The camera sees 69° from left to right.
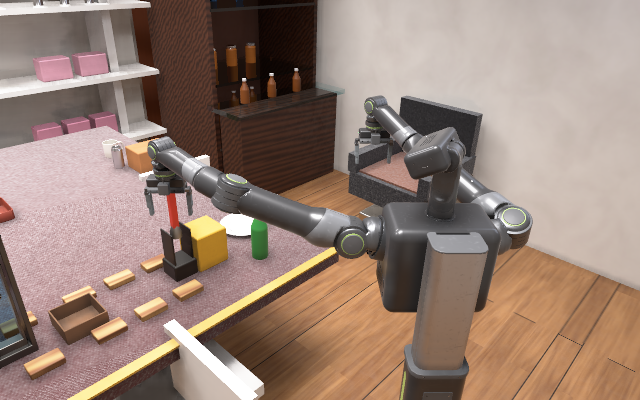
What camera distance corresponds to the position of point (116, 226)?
7.094 ft

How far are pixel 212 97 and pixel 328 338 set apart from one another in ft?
6.865

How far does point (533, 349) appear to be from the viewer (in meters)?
2.570

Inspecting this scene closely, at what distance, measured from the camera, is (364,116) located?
4.185m

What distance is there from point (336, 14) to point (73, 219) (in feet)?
9.236

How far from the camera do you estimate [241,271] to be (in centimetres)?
188.3

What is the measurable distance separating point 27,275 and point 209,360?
91.5 cm

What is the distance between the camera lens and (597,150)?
296.4cm

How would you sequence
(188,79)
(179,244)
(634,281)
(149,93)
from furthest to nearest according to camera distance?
(149,93), (188,79), (634,281), (179,244)

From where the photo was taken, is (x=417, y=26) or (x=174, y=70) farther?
(x=174, y=70)

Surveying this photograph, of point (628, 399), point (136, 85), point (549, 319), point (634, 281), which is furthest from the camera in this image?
point (136, 85)

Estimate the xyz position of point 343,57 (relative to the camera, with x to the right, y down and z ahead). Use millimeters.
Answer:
(208, -1261, 4134)

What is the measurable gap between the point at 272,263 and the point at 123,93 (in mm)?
3002

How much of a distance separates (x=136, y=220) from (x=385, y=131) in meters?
1.272

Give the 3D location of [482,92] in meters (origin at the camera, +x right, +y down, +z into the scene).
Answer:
(1.170, -0.774, 3.361)

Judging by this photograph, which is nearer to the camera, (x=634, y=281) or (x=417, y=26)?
(x=634, y=281)

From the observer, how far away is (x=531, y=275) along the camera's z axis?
3176 mm

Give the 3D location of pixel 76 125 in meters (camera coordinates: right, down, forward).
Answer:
(-1.953, -0.597, 3.745)

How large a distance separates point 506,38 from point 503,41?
0.088 ft

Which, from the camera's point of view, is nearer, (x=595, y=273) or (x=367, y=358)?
(x=367, y=358)

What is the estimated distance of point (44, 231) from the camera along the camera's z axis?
6.913 ft

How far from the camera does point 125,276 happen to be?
179.3cm

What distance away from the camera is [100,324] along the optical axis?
1.567 metres
